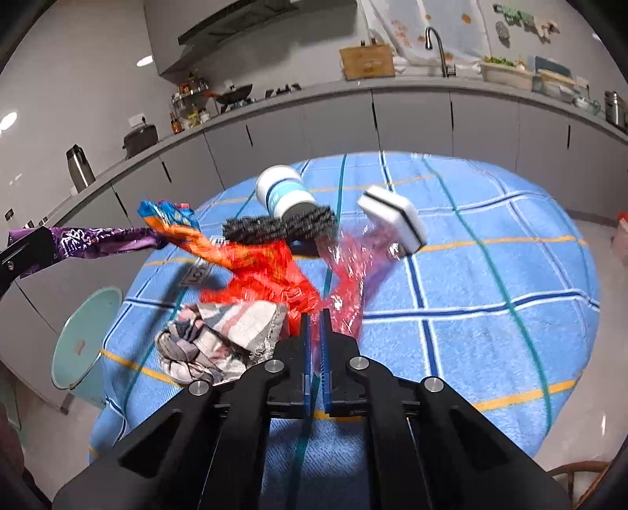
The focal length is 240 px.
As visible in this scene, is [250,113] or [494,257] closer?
[494,257]

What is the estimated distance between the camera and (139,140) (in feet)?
4.046

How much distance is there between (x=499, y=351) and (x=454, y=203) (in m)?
0.209

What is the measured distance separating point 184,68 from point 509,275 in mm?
2775

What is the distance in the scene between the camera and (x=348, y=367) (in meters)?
0.077

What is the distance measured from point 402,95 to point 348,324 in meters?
1.308

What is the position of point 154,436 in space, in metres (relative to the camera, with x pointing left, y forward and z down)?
(0.043, 0.042, 0.049)

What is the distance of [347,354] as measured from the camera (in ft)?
0.290

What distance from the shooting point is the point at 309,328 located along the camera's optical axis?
0.108 meters

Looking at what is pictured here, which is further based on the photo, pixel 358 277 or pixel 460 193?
pixel 460 193

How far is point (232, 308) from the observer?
0.148 m

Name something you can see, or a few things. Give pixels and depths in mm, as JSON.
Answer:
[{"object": "orange wrapper", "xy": [251, 263], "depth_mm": 197}, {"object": "black scrubber", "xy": [279, 230], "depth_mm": 240}, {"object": "table", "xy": [491, 275], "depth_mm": 168}]

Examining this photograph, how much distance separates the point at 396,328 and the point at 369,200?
0.400 feet

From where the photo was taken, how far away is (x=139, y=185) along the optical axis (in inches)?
45.06

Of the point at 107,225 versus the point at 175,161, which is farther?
the point at 175,161

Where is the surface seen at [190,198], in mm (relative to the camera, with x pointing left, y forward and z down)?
(856, 1542, -420)

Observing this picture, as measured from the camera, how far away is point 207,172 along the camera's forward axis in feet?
5.433

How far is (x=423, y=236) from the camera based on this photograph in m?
0.214
